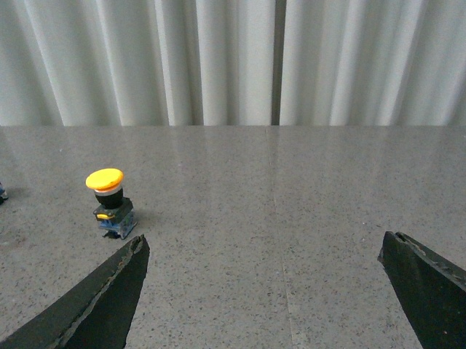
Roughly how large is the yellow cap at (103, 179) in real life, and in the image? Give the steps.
Real size ~ 3.8 cm
Edges: (86, 179), (121, 179)
Size in pixels = 121 - 86 = 35 px
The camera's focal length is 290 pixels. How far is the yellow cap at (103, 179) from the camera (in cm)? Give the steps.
Distance = focal length * real size / size in pixels = 290 * 3.8 / 35 = 31.5 cm
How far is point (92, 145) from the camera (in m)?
0.58
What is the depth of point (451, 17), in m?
0.57
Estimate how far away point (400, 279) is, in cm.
9.0
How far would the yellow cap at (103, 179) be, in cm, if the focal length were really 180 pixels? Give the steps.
Distance = focal length * real size / size in pixels = 180 * 3.8 / 35 = 19.5 cm
